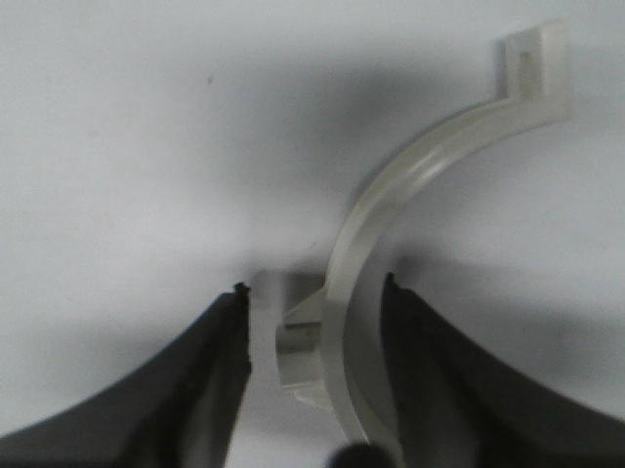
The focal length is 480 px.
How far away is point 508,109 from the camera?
116 mm

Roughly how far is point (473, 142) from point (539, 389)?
0.199 ft

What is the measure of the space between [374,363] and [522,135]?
0.256ft

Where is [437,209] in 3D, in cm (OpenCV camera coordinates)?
(3.5, -0.1, 13.6)

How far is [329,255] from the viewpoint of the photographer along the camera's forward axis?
0.448 feet

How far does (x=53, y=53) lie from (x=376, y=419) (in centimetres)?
13.2

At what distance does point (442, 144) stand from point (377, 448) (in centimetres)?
7.1

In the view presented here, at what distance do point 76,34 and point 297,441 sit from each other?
0.129m

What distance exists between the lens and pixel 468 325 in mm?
143

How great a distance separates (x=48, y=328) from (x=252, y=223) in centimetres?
6.4

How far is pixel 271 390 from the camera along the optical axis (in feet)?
0.466

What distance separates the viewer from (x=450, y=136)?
117 millimetres

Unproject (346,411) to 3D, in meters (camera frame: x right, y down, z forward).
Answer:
(0.009, 0.053, 0.127)

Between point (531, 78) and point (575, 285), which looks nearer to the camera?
point (531, 78)

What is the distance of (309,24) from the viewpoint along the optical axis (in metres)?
0.126

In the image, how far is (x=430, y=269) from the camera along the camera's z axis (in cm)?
13.9

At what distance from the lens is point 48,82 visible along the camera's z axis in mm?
124

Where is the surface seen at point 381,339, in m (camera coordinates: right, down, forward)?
(0.018, 0.035, 0.130)

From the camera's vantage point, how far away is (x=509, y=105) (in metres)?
0.119
